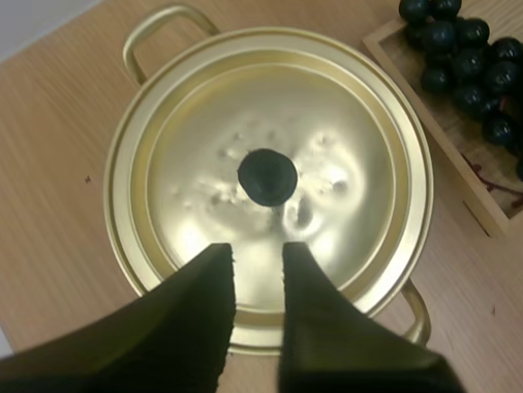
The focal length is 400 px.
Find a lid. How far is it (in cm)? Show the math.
Pixel: (270, 139)
Edges: (134, 102), (409, 271)
Apparent size = √((409 − 134)² + (271 − 102)²) = 323 px
True size ≈ 17.1 cm
Depth = focal length × true size ÷ apparent size = 400 × 17.1 ÷ 323 = 21.2 cm
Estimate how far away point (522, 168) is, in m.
0.256
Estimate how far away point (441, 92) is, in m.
0.264
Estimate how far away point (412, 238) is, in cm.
20.8
